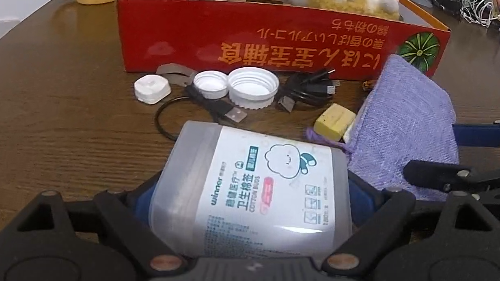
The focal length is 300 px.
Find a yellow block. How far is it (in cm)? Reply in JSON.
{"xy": [335, 119], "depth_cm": 22.0}
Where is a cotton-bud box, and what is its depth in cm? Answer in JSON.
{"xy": [257, 190], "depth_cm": 11.7}
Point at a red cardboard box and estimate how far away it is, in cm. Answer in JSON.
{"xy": [257, 48], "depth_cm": 25.6}
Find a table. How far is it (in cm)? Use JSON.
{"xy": [34, 113], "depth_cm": 19.9}
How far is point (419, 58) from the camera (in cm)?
28.3
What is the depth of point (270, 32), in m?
0.248
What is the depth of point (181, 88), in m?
0.247
